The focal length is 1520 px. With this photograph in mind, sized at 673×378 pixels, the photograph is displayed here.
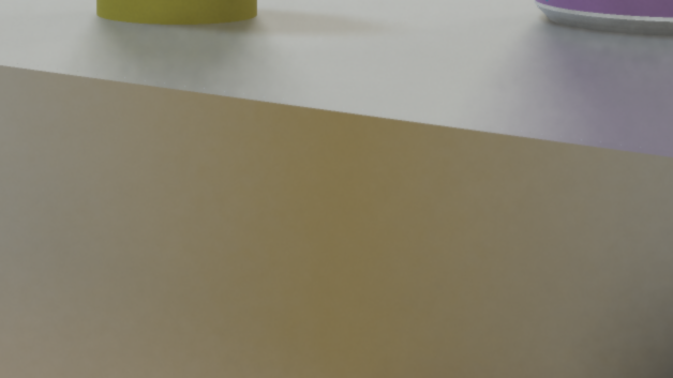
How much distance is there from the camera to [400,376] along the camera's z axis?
278 mm

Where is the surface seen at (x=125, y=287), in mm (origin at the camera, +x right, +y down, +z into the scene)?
(-43, 20, 311)

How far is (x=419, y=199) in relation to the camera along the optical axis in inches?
10.57

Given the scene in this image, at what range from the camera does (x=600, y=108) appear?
0.923 ft

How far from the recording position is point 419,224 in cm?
26.9

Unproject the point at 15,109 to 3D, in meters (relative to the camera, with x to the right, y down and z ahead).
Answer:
(-0.068, -0.017, 0.318)

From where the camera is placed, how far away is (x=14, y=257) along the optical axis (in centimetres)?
32.7

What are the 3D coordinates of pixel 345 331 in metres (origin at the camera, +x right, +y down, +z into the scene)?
(0.002, 0.027, 0.283)

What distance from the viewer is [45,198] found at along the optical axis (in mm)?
319

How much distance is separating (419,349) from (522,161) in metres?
0.042

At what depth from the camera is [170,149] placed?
29.7 centimetres

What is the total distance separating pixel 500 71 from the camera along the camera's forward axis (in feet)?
1.056

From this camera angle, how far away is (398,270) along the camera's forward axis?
27.4 cm
